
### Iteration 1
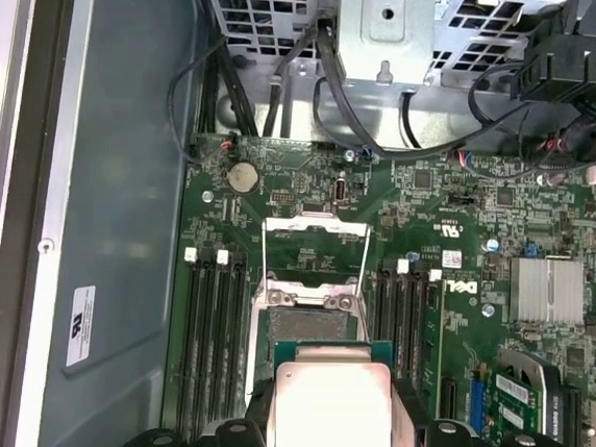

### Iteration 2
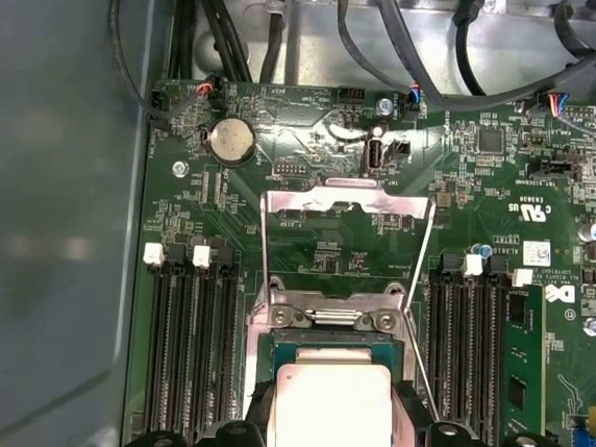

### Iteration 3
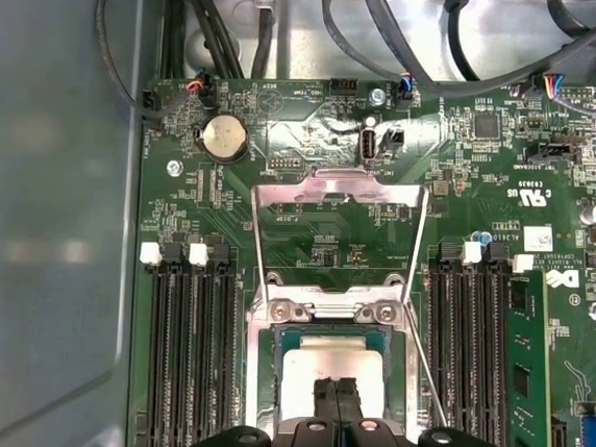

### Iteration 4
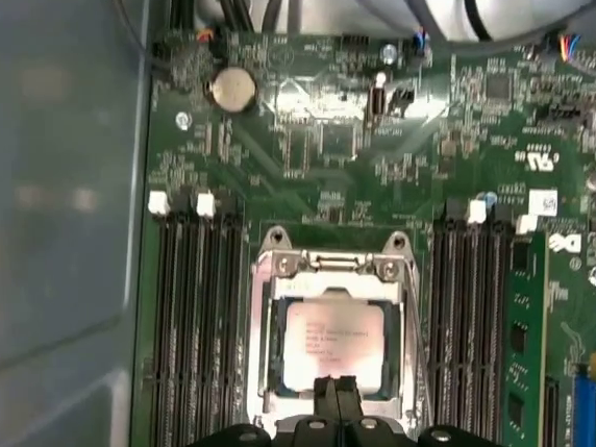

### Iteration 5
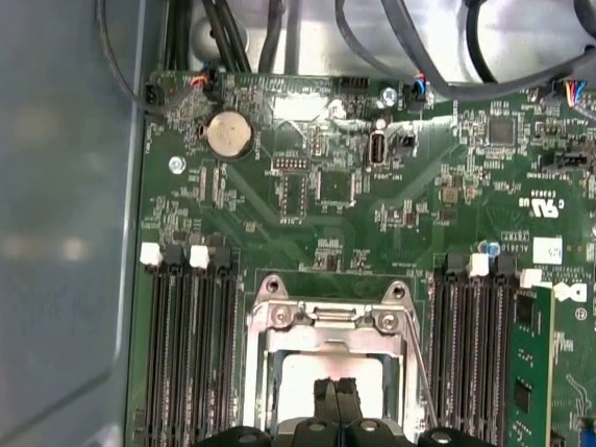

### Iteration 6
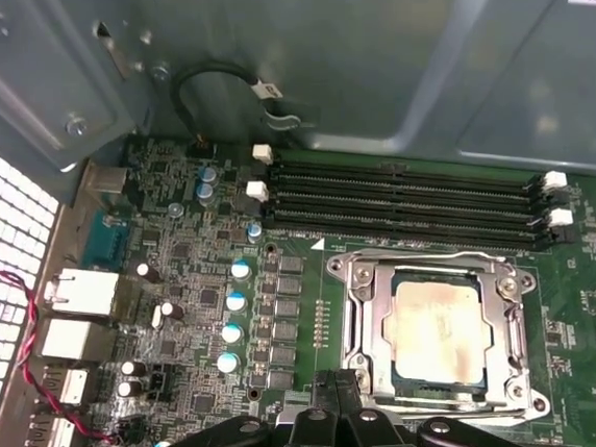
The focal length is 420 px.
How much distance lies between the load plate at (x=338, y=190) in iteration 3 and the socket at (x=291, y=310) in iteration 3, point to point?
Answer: Approximately 57 mm
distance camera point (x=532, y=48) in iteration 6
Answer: Approximately 146 mm
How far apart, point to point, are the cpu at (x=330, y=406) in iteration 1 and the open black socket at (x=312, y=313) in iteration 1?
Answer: Approximately 124 mm
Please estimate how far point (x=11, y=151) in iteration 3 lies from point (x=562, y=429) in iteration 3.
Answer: Approximately 222 mm
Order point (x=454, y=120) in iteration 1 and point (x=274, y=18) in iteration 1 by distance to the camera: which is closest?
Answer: Point (x=274, y=18) in iteration 1
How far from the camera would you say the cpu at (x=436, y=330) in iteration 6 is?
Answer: Approximately 181 mm
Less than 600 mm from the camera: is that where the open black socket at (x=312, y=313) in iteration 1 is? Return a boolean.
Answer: True
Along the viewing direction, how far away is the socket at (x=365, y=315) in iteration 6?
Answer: Approximately 185 mm
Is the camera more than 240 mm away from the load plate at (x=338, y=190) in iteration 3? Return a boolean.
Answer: False
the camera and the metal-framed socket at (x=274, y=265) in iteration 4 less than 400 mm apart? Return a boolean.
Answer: True
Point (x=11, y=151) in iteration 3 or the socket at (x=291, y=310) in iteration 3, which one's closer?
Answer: Point (x=11, y=151) in iteration 3
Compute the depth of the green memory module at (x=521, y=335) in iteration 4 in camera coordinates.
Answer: Approximately 165 mm
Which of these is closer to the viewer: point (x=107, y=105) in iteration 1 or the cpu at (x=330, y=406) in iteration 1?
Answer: The cpu at (x=330, y=406) in iteration 1
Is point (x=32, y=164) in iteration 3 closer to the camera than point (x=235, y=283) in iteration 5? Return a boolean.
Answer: True
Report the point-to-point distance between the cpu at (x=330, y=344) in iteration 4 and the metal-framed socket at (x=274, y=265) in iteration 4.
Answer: Approximately 42 mm
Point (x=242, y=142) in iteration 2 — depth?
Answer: Approximately 188 mm
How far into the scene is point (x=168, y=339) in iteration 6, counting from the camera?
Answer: Approximately 185 mm
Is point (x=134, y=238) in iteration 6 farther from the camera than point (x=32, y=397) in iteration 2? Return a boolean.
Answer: True
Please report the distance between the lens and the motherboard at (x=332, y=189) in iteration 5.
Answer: Approximately 185 mm
